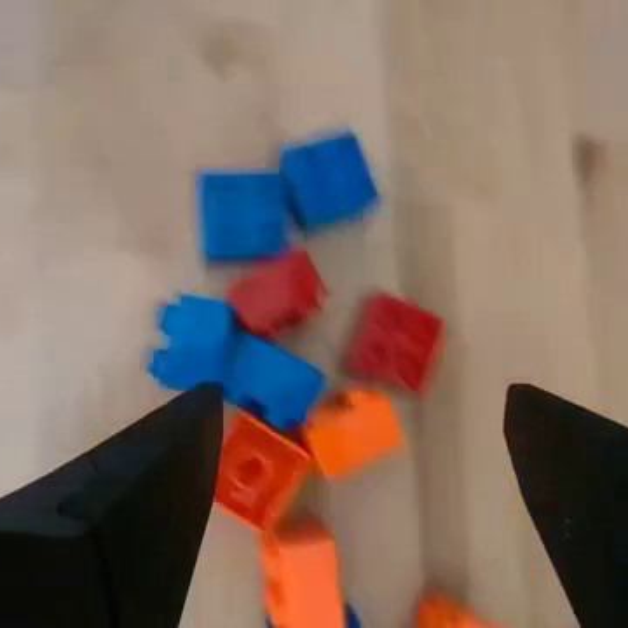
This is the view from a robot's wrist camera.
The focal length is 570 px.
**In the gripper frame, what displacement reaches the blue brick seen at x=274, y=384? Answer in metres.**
left: 0.024 / down: 0.039 / forward: 0.092

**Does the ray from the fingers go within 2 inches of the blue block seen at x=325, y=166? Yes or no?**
Yes

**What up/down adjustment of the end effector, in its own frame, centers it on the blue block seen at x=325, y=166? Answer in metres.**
up: 0.035

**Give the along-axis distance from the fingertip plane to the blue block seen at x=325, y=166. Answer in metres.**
0.142

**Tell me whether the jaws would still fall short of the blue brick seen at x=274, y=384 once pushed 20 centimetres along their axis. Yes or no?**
No

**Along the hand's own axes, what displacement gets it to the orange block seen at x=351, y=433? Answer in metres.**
right: 0.005 / down: 0.060 / forward: 0.093

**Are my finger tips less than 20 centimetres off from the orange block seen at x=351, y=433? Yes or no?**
Yes

